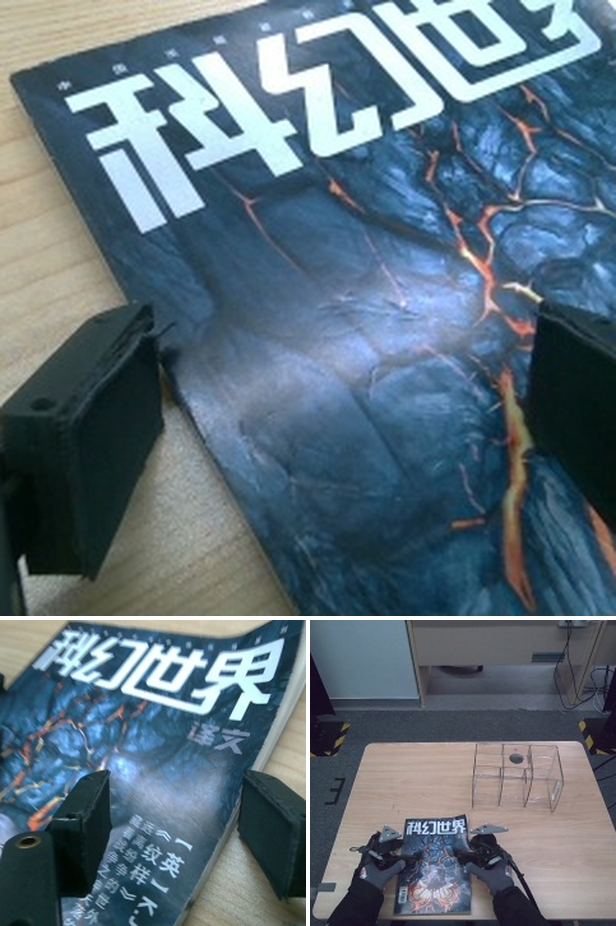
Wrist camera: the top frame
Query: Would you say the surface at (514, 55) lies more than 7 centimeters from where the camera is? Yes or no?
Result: yes
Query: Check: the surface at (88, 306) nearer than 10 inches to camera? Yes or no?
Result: yes
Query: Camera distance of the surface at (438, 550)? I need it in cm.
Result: Looks like 9.2 centimeters.
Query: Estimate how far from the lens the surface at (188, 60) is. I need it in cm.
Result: Its depth is about 13.2 centimeters.
